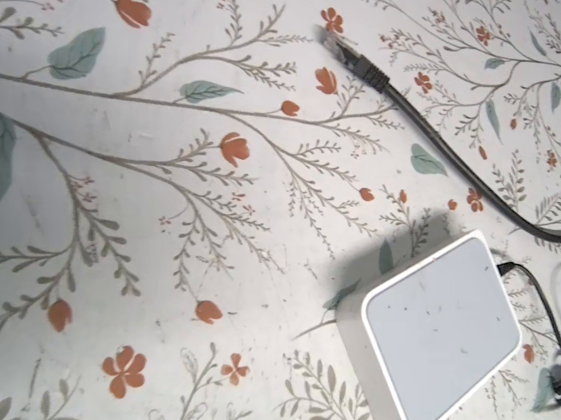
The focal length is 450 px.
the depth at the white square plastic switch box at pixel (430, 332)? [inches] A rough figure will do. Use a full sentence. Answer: The camera is separated from the white square plastic switch box at pixel (430, 332) by 9 in.
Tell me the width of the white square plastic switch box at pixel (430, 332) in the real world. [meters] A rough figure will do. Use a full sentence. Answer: The estimated width of the white square plastic switch box at pixel (430, 332) is 0.07 m.
